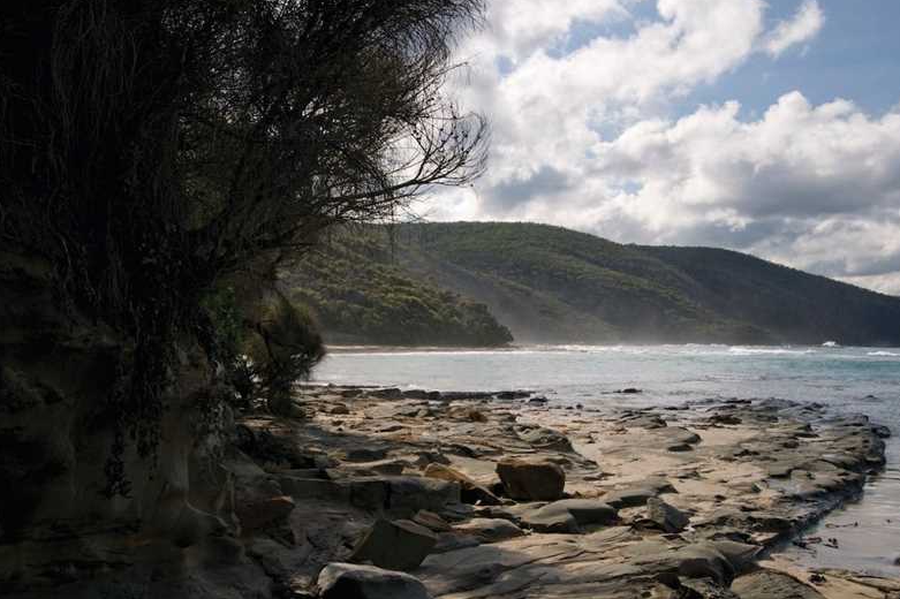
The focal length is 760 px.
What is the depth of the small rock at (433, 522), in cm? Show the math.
Opposite edges: (416, 512), (449, 530)
Physical span ≈ 31.1 cm
Span in pixels = √((449 - 416)² + (530 - 512)²) = 38 px
Depth = focal length · physical span / span in pixels = 760 · 31.1 / 38 = 622.0 cm
